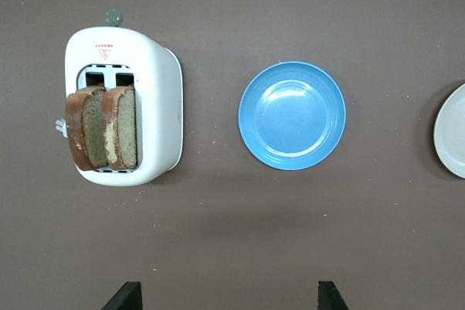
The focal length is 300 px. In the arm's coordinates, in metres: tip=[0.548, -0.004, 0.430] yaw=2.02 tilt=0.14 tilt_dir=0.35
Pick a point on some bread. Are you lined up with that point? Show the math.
Bread: pixel (83, 104)
Spot straight below the gripper: (247, 155)
Gap right in the image ~ -0.190 m
Gap up in the image ~ 0.101 m
Image right, in the arm's axes = (cos(yaw), sin(yaw)) = (cos(2.02), sin(2.02)) = (-0.434, 0.901)
Image up, in the arm's axes = (-sin(yaw), cos(yaw)) = (-0.901, -0.434)
Move = gap right * image right + gap up * image up = -0.190 * (-0.434, 0.901) + 0.101 * (-0.901, -0.434) = (-0.009, -0.215) m
Target = tip + move = (0.548, -0.004) + (-0.009, -0.215) = (0.539, -0.219) m
Distance to move = sqrt((-0.009)**2 + (-0.215)**2) = 0.215 m
Lined up (within 0.02 m)? 0.215 >= 0.02, so no
